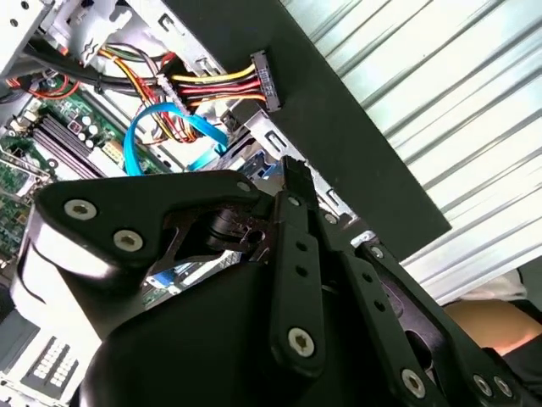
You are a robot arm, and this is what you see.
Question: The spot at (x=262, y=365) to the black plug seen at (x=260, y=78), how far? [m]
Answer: 0.111 m

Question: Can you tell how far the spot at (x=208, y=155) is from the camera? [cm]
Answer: 27.2 cm

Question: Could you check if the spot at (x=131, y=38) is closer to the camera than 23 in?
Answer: Yes

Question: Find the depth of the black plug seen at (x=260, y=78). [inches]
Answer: 5.4 in

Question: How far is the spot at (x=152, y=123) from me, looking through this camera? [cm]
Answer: 32.9 cm

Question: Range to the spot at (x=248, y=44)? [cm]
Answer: 14.5 cm

